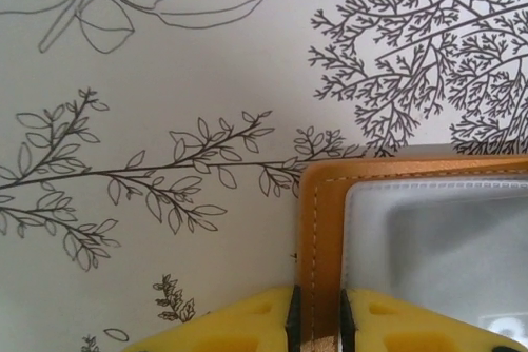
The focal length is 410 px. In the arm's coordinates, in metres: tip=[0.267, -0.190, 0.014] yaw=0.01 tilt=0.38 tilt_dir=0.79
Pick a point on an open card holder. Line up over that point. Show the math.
Open card holder: pixel (326, 219)
Spot straight below the gripper: (321, 305)
Error right in the image ≈ 0.001 m
Error up in the image ≈ 0.020 m
Image right, in the arm's axes = (cos(yaw), sin(yaw)) = (cos(0.01), sin(0.01)) = (1.000, 0.010)
Image up, in the arm's axes = (-sin(yaw), cos(yaw)) = (-0.010, 1.000)
Move = error right × image right + error up × image up = 0.001 × (1.000, 0.010) + 0.020 × (-0.010, 1.000) = (0.001, 0.020) m
Goal = tip + move = (0.267, -0.190) + (0.001, 0.020) = (0.268, -0.170) m
Length of the move = √(0.001² + 0.020²) = 0.02002 m
Lined up to begin with (within 0.02 m)? 0.02002 ≥ 0.02, so no
